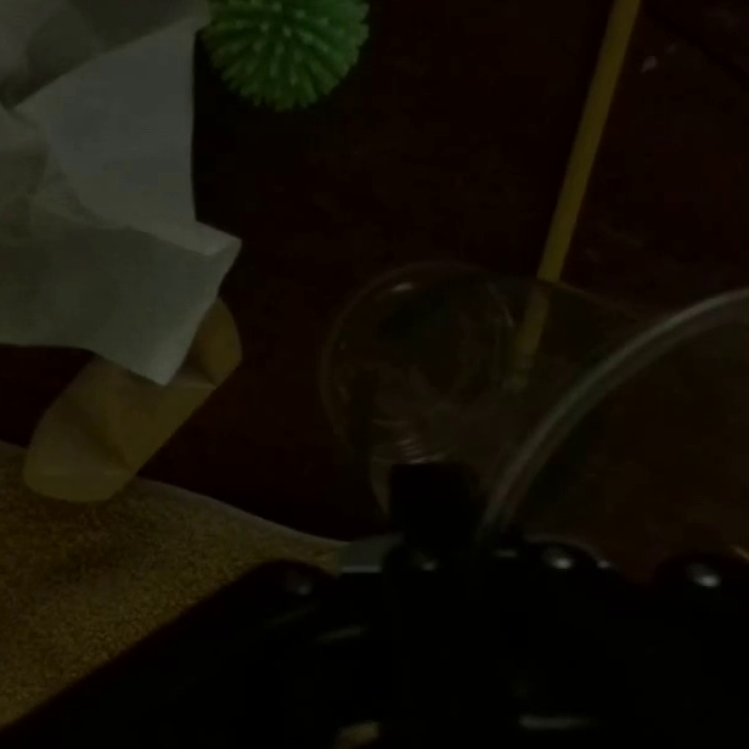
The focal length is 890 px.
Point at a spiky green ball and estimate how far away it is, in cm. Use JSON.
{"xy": [288, 3], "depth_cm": 19.1}
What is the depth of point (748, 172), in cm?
27.7
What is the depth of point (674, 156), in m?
0.267
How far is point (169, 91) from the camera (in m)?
0.189
